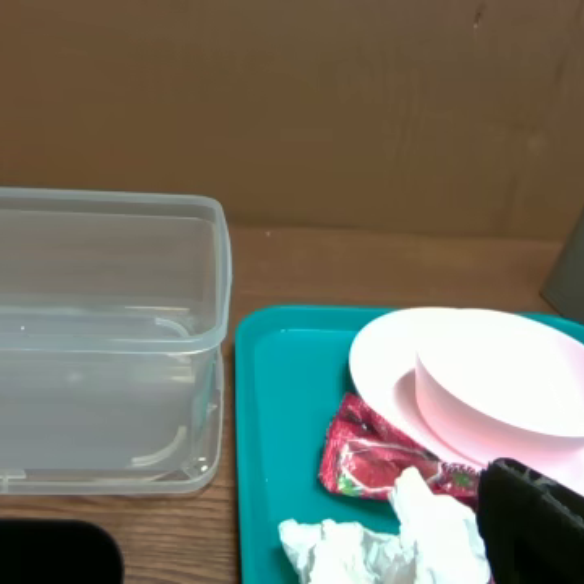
### Determine whether the teal tray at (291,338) is within 590 millimeters of the end-effector fingertips.
Yes

### Do you know how far the fingertips are from the red shiny wrapper (millimetres)?
Approximately 221 millimeters

### The gripper tips — how far from the white napkin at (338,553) (millimetres)?
Approximately 165 millimeters

